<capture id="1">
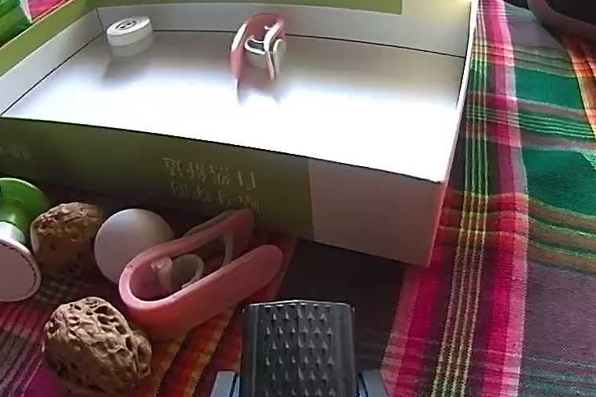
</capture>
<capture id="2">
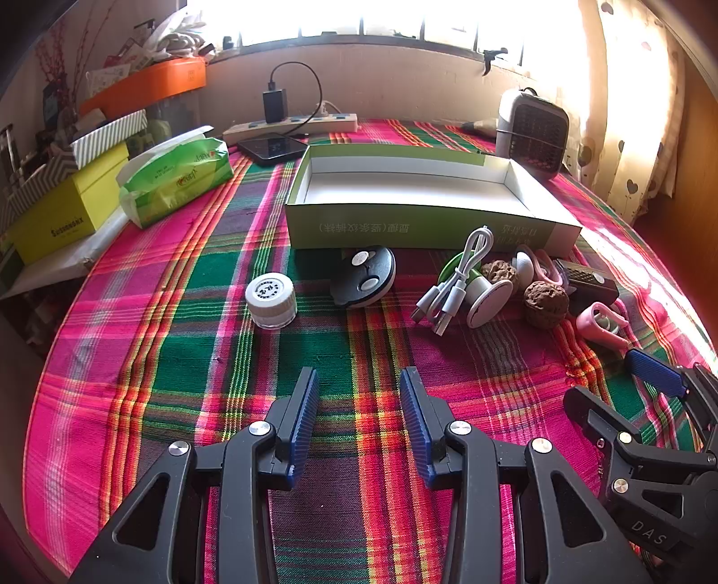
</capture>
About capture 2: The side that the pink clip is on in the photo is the right.
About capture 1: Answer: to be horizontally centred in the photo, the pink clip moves right.
